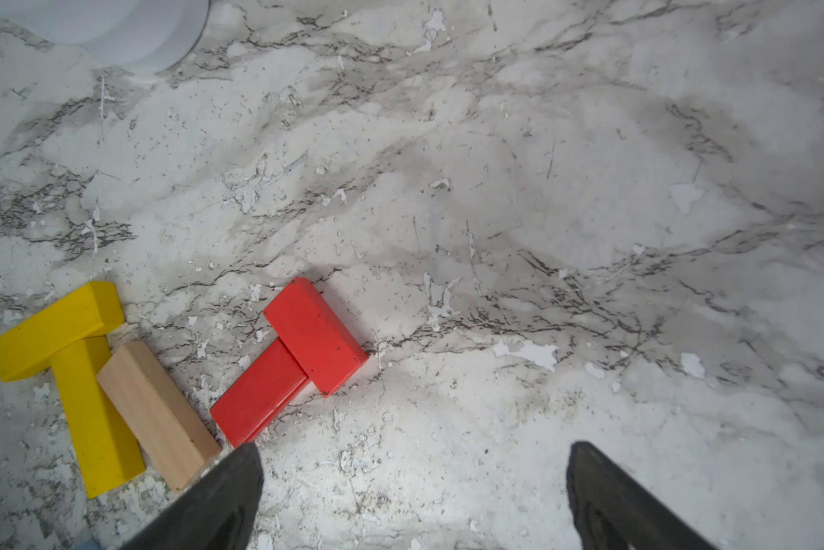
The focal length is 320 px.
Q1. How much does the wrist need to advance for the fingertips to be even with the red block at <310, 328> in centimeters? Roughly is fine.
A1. 9 cm

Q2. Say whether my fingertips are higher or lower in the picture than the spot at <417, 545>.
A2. higher

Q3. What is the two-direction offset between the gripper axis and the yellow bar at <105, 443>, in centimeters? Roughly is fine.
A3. 19 cm left / 9 cm down

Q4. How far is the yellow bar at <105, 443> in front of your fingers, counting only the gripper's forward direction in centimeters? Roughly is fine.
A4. 7 cm

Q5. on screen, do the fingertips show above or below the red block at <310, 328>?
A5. below

